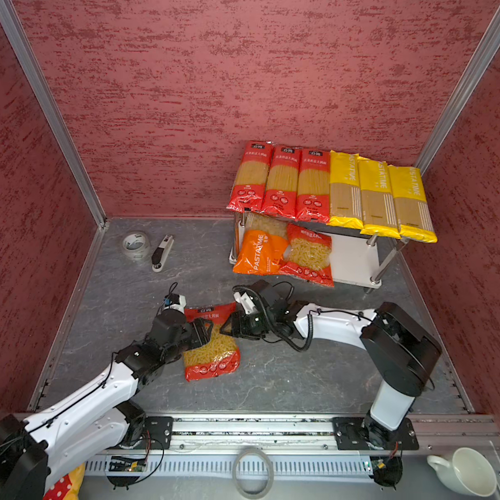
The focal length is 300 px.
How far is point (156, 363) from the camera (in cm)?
61.3
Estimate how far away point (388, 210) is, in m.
0.743
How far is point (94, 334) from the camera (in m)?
0.923
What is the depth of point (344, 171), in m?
0.839
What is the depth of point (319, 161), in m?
0.857
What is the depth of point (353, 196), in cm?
77.2
